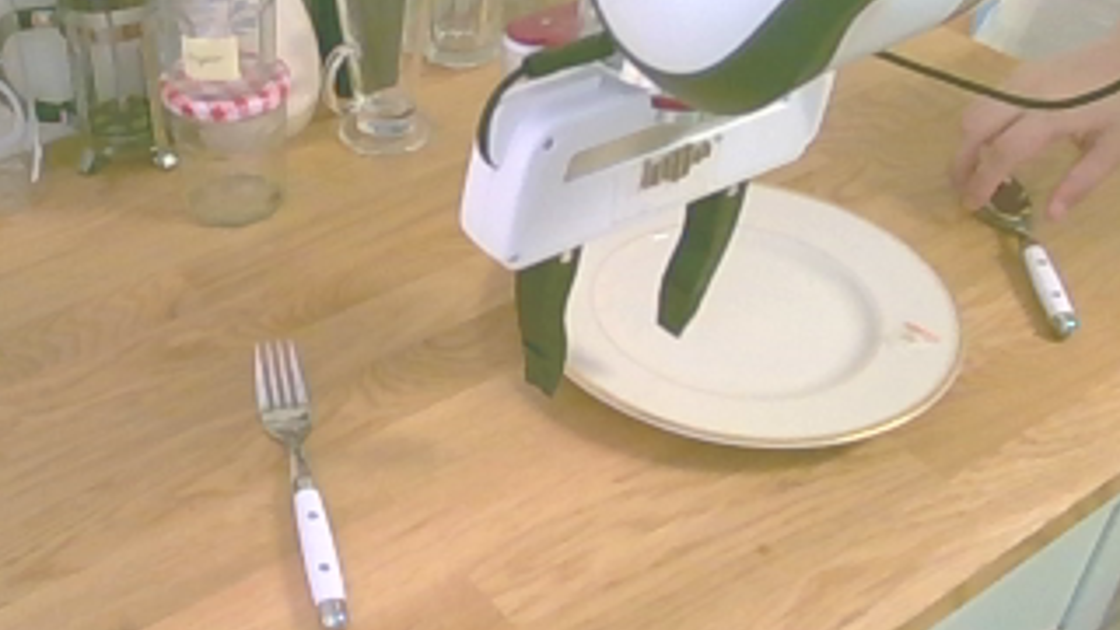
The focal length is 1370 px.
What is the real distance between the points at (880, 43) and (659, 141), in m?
0.169
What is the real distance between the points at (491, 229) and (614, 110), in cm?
7.2
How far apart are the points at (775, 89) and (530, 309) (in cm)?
24.9
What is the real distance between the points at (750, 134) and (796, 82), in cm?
22.3
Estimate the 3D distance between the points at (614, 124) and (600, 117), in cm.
1.1
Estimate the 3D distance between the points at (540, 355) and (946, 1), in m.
0.276
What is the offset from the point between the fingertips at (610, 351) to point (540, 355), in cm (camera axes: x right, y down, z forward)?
-4.1, 0.0, -3.5
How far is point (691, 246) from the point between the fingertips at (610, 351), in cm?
6.8
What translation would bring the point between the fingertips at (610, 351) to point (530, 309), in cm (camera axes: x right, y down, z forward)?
-4.8, -2.2, -4.7
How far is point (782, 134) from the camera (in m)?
0.658
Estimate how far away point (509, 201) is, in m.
0.577
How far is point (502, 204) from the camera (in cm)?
57.9
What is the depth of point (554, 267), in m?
0.629
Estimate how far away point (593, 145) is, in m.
0.590
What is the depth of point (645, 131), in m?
0.604
